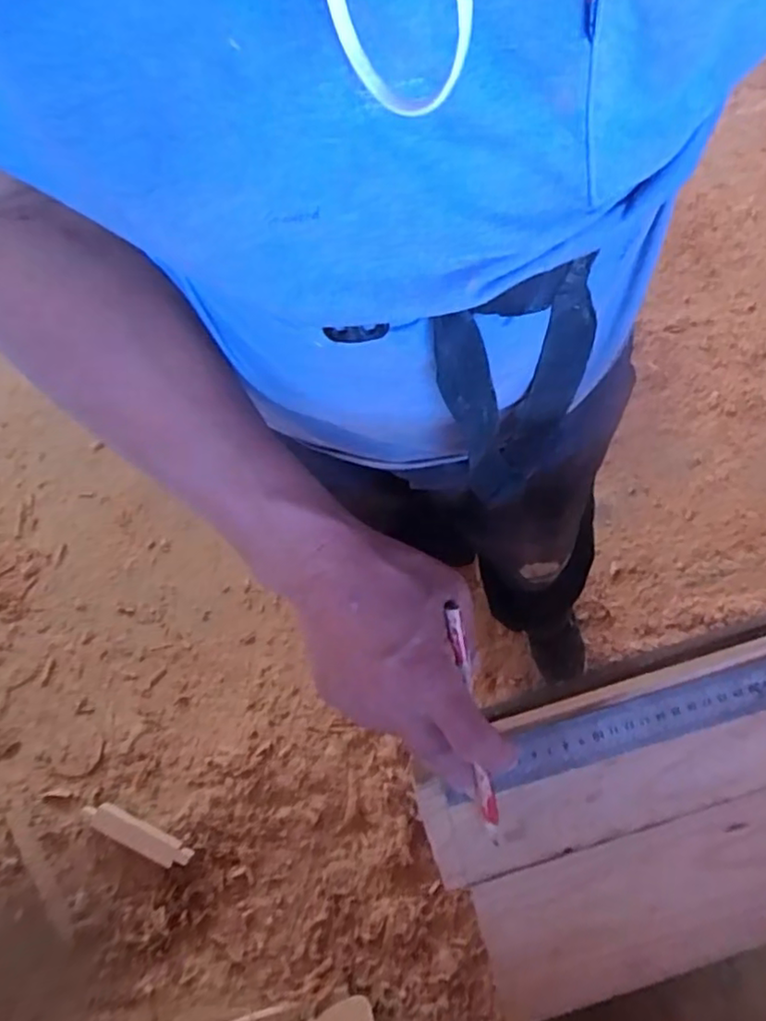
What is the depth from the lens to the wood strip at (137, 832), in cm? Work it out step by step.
Opposite edges: (84, 807), (188, 863)
True size parallel to the image plane ≈ 20.6 cm
Apparent size = √((188 - 84)² + (863 - 807)²) = 118 px
Focal length ≈ 660 px
Distance = focal length · true size / apparent size = 660 · 20.6 / 118 = 115.2 cm
